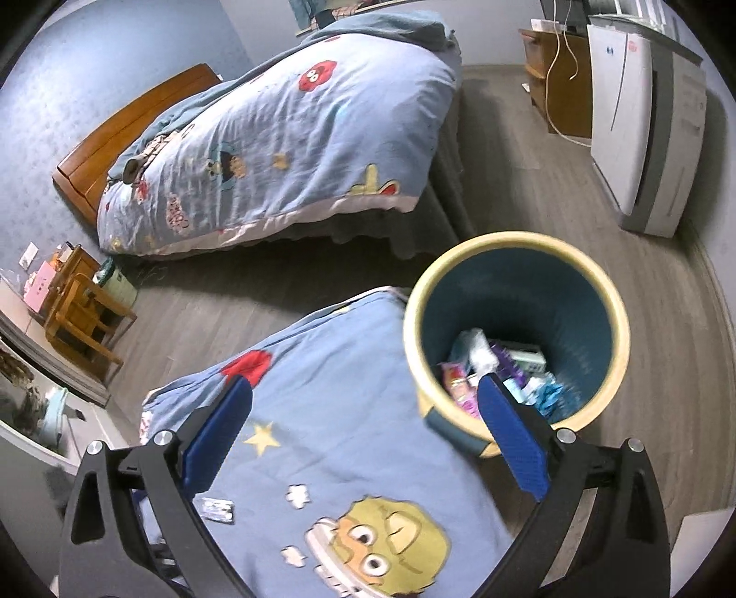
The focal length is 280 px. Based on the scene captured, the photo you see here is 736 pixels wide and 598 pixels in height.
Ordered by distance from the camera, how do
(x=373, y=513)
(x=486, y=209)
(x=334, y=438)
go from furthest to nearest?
(x=486, y=209), (x=334, y=438), (x=373, y=513)

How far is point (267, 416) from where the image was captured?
1.061ft

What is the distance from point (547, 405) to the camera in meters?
0.341

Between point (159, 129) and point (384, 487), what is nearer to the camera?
point (384, 487)

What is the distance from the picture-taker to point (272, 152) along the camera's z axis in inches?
17.90

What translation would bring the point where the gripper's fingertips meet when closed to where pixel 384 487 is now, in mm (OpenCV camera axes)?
(19, 146, 105)

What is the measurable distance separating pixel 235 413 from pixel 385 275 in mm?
632

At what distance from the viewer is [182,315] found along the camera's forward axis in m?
0.934

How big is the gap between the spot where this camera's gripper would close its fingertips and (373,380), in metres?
0.183

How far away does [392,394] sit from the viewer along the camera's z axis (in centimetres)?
28.8

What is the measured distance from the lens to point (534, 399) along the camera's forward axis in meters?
0.361

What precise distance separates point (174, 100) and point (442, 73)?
2473 mm

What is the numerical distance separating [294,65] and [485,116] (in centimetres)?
117.1

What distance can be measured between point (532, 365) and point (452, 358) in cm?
13.7

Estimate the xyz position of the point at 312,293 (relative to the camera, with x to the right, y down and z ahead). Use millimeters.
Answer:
(-139, -22, 755)

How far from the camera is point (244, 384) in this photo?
10.2 centimetres

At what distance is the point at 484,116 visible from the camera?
1.131 metres

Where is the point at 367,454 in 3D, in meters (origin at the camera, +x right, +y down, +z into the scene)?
(0.003, 0.157, 0.260)

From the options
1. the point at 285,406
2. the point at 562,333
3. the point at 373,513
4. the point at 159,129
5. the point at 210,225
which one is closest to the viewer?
the point at 373,513

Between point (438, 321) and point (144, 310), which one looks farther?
point (144, 310)

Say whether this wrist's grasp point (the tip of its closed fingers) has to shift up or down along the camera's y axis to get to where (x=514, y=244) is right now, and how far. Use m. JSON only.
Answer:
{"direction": "up", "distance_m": 0.110}

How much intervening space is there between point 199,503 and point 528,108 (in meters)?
1.939

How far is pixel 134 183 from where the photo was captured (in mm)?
779

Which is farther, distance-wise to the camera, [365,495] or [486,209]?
[486,209]

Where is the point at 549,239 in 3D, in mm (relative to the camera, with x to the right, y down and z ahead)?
(234, -78, 298)

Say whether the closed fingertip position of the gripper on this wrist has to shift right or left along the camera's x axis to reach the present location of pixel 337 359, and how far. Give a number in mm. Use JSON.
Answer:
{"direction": "left", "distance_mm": 33}

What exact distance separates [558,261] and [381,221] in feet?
1.060
